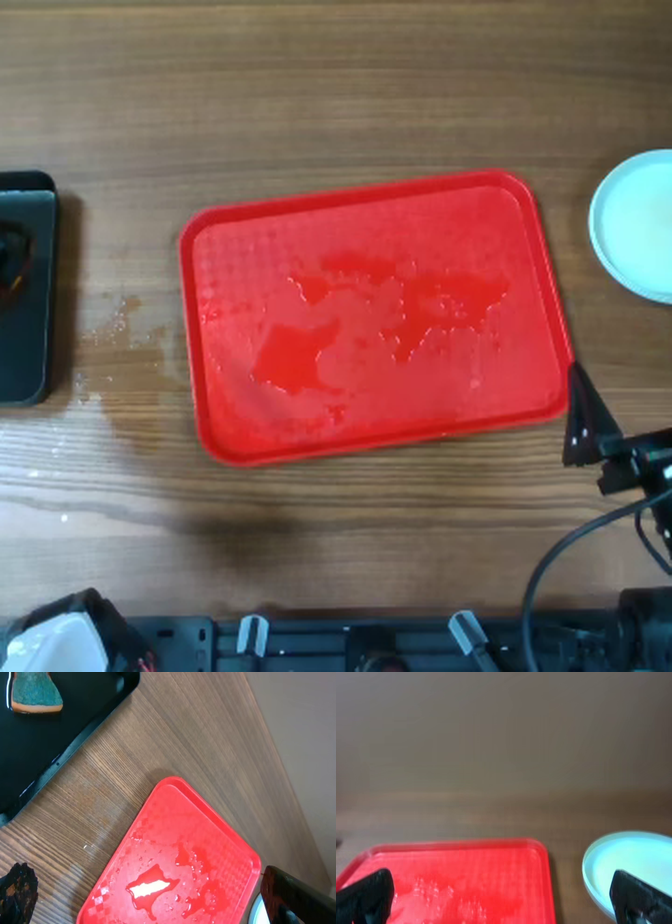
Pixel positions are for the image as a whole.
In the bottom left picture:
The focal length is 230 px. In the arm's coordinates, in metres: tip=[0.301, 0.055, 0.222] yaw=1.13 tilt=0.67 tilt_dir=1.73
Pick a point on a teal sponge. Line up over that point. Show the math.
Teal sponge: pixel (35, 692)
Where the gripper would land: (47, 807)
Error right in the picture ≈ -0.015 m
Error up in the picture ≈ 0.130 m
Picture right, in the arm's axes = (cos(yaw), sin(yaw)) = (cos(1.13), sin(1.13)) = (0.427, 0.904)
Picture up, in the arm's axes = (-sin(yaw), cos(yaw)) = (-0.904, 0.427)
Move = error right · picture right + error up · picture up = -0.015 · (0.427, 0.904) + 0.130 · (-0.904, 0.427) = (-0.124, 0.042) m
Target = tip + move = (0.301, 0.055) + (-0.124, 0.042) = (0.177, 0.097) m
Length of the move = √((-0.124)² + 0.042²) = 0.131 m
Lined up before moving (within 0.02 m)? 0.131 ≥ 0.02, so no
